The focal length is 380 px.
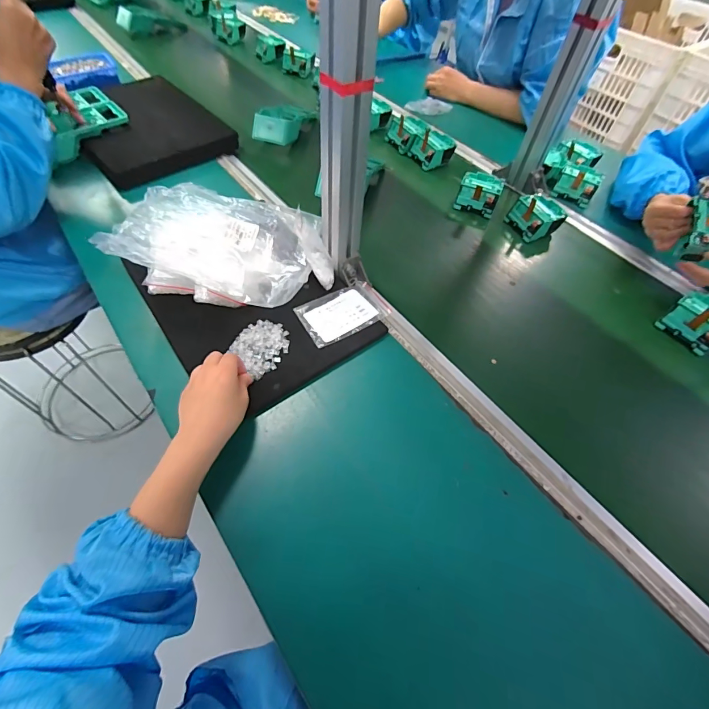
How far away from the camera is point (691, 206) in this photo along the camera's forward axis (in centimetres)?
54.5

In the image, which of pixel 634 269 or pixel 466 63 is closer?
pixel 634 269

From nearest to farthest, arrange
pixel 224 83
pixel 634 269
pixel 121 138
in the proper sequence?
pixel 634 269
pixel 121 138
pixel 224 83

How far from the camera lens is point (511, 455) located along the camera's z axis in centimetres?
43.3

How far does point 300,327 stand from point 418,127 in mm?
572

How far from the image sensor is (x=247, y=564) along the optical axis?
1.281 ft

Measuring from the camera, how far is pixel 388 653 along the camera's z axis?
37.0cm

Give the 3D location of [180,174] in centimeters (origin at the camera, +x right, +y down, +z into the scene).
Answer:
(-33.3, -34.3, 71.8)

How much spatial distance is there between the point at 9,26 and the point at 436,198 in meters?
0.72

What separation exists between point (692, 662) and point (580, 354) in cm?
35.7

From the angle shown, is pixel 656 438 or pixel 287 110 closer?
pixel 656 438

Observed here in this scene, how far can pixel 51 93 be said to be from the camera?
2.168 feet

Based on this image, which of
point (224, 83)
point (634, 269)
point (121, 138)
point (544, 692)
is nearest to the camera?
point (544, 692)

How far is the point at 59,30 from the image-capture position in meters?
1.11

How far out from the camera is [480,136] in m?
0.96

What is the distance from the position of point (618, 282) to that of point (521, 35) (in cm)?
60.6

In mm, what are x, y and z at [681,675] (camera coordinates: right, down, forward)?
(277, 272, 318)

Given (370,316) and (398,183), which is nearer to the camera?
(370,316)

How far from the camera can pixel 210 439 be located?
376 millimetres

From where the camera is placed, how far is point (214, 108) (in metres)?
1.31

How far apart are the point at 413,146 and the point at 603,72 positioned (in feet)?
3.13

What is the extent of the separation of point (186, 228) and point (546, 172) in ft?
2.20

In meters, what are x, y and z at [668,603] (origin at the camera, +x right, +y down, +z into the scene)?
(0.297, 0.236, 0.356)
